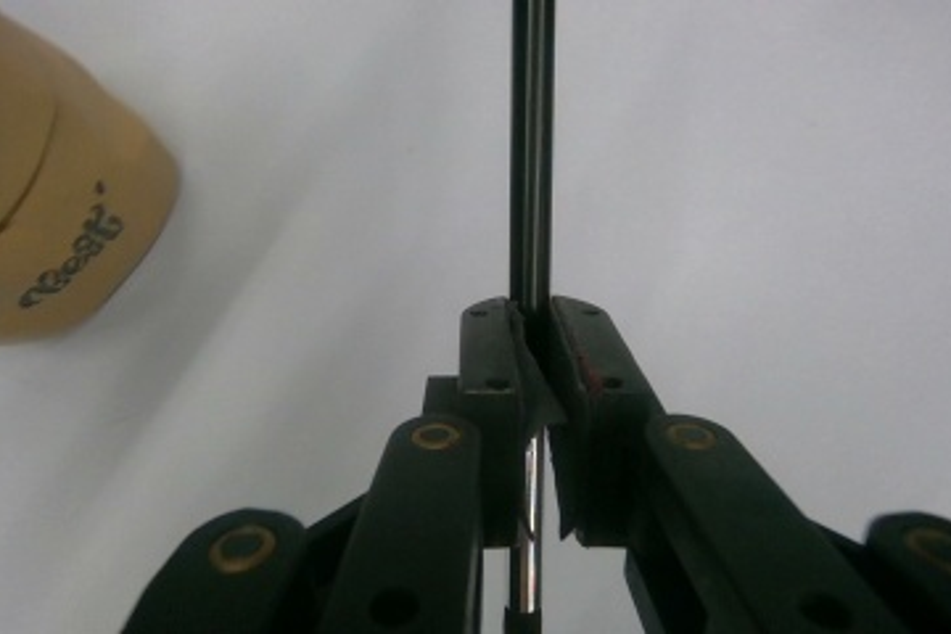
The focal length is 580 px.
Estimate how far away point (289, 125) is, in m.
0.184
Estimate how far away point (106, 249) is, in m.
0.157
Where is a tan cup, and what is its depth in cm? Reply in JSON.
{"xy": [43, 167], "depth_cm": 12.6}
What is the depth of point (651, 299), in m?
0.186
